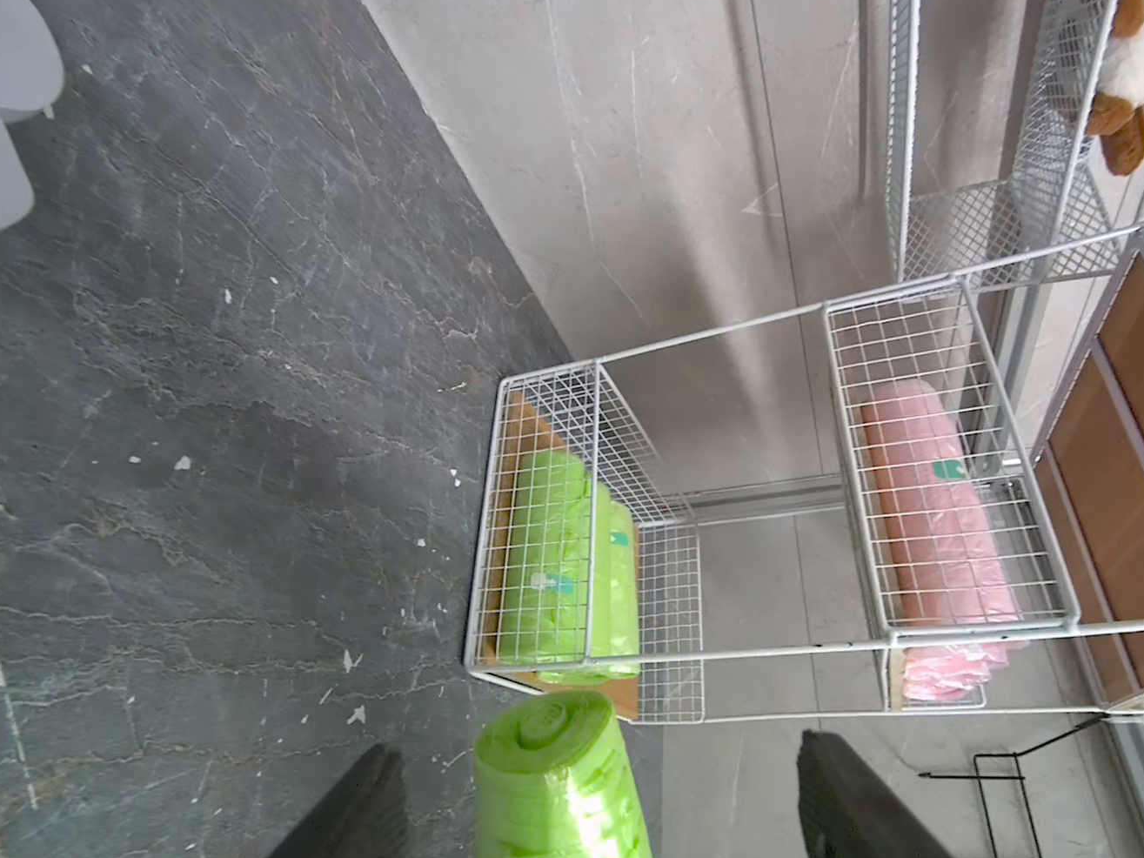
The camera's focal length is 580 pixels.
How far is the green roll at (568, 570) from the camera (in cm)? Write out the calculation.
Physical size ≈ 12.9 cm
Opposite edges: (568, 452), (568, 660)
Apparent size = 660 - 452 = 208 px
Distance from the camera = focal length * physical size / apparent size = 580 * 12.9 / 208 = 36.0 cm
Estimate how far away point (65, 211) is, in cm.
19.2
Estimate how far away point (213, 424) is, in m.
0.229
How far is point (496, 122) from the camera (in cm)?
44.2
